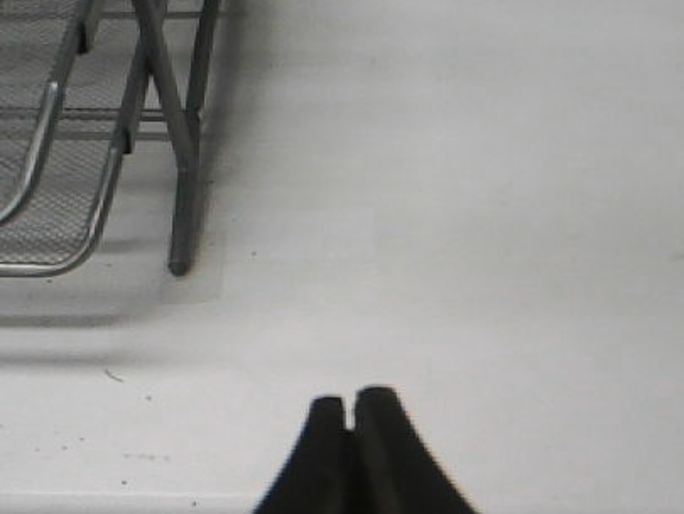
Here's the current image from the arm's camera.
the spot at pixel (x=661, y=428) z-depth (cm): 34.6
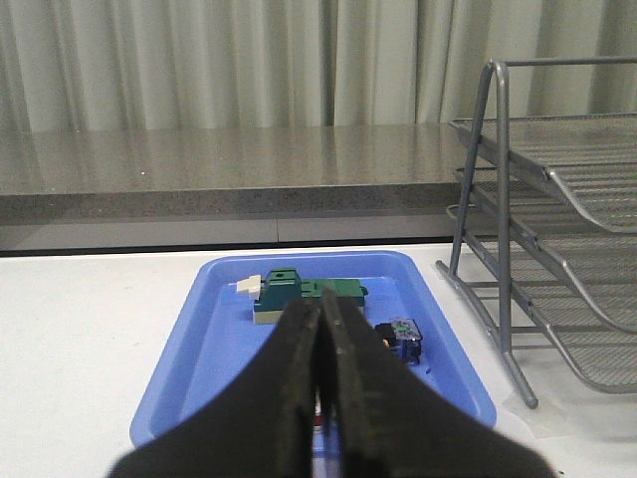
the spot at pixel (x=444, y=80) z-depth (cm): 122.1
